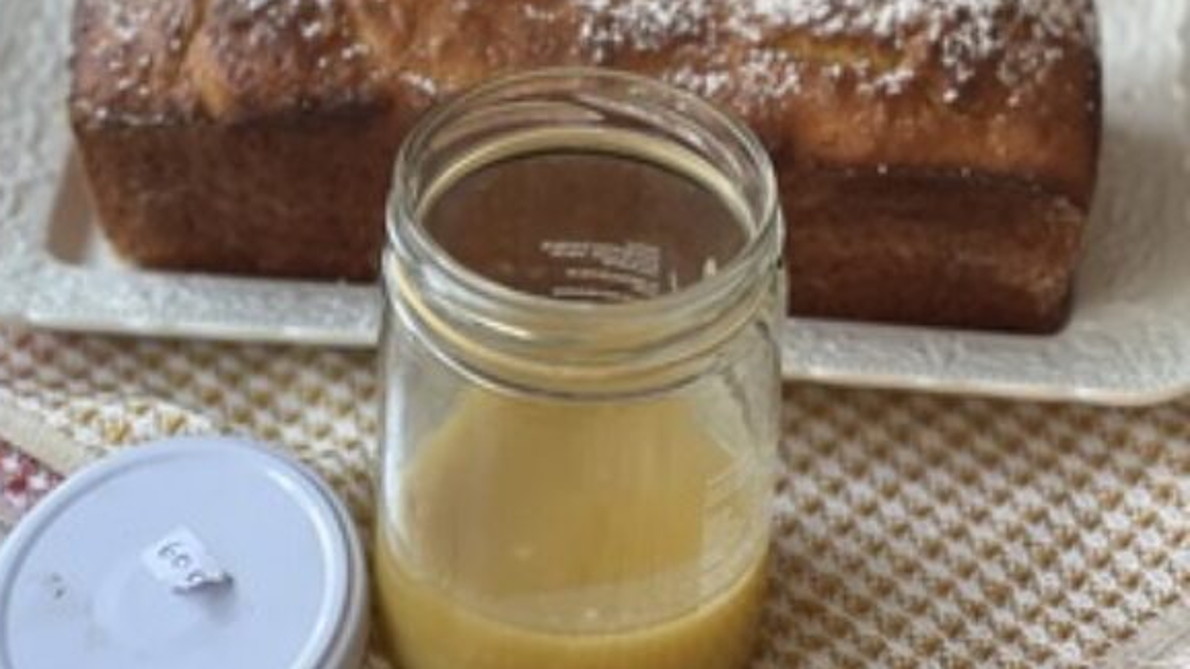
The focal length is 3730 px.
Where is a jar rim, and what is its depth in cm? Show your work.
Position in the image: (585, 313)
Edges: (388, 210), (779, 239)
Size in the image = sqrt((779 - 388)^2 + (239 - 210)^2) = 392 px
Physical size: about 8.3 cm
Depth = focal length * physical size / size in the image = 3730 * 8.3 / 392 = 79.0 cm
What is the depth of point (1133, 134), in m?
0.961
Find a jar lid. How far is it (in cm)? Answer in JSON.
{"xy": [167, 626], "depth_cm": 82.0}
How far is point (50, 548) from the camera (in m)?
0.840
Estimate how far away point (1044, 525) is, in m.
0.873
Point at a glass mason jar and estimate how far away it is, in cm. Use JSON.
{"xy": [579, 404], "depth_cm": 78.5}
